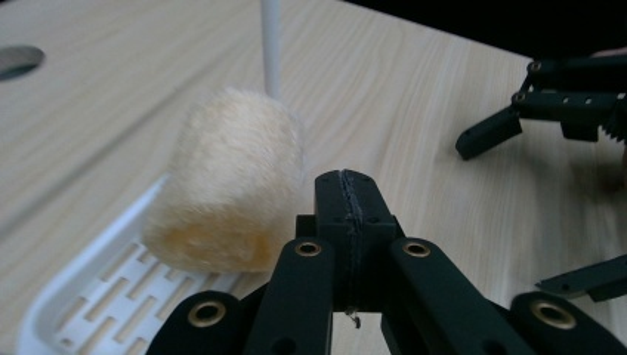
Prompt: Which sits in front relative to the camera, the point at column 516, row 79 or the point at column 546, row 264?
Response: The point at column 546, row 264.

Prompt: Can you tell how far the point at column 592, row 212 is from the camera? (Unit: centimeters)
Response: Roughly 21.1 centimetres.

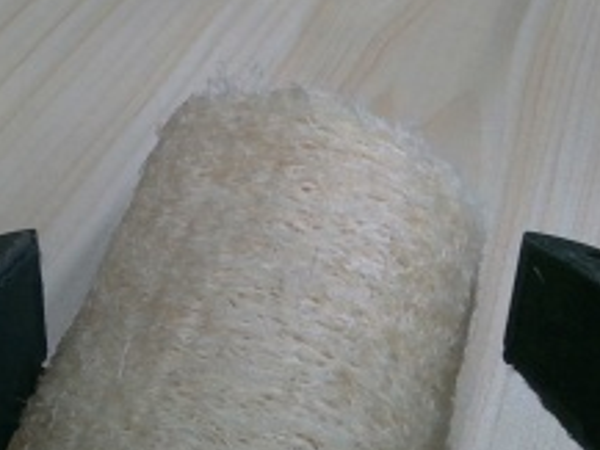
Prompt: Which sits in front relative to the camera, the point at column 239, row 128 or the point at column 286, row 34?
Response: The point at column 239, row 128.

Prompt: Can you tell how far the point at column 432, row 418 is from the camera? (Unit: centimeters)
Response: Roughly 9.1 centimetres.

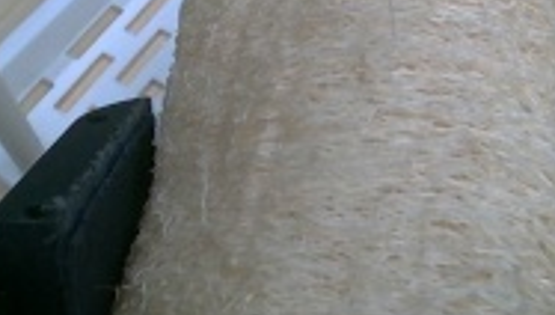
Prompt: Which sits in front relative to the camera, the point at column 384, row 298 or the point at column 102, row 150?
Response: The point at column 384, row 298.

Prompt: Can you tell how far the point at column 265, row 153 is from the camera? (Unit: centimeters)
Response: Roughly 6.7 centimetres.

